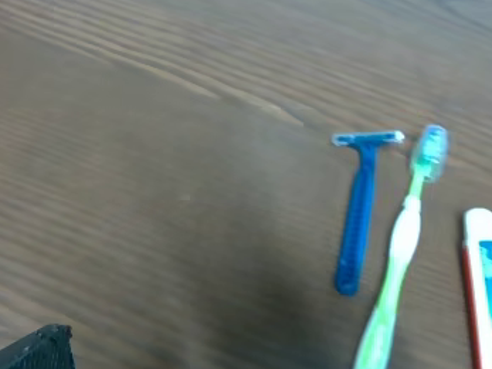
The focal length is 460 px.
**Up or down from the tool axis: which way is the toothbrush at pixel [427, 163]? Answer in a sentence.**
To aim directly at the toothbrush at pixel [427, 163], the end effector must shift, in its own frame, down.

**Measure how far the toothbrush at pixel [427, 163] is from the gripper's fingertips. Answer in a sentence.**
The straight-line distance between the gripper tips and the toothbrush at pixel [427, 163] is 0.226 m.

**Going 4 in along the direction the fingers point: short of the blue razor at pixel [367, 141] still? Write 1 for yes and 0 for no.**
1

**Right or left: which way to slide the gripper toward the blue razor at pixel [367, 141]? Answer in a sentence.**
To center on the blue razor at pixel [367, 141], the arm must translate right.

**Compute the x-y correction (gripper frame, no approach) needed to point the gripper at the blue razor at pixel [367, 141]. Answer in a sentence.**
To center the blue razor at pixel [367, 141] on the tool axis, the gripper moves 0.056 m to the right and 0.036 m down.

